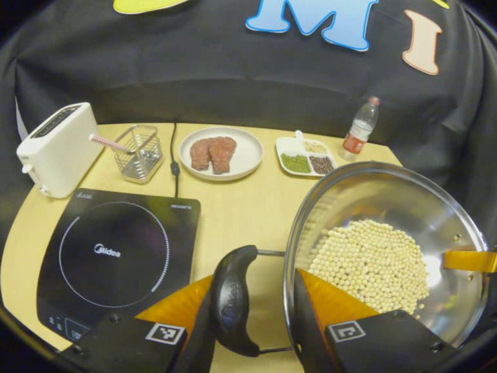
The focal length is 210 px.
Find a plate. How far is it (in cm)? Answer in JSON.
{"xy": [248, 154], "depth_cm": 40.7}
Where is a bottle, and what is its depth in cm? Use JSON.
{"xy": [366, 118], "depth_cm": 42.2}
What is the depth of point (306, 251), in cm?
17.6
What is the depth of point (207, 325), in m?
0.076
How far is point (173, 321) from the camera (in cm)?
7.1
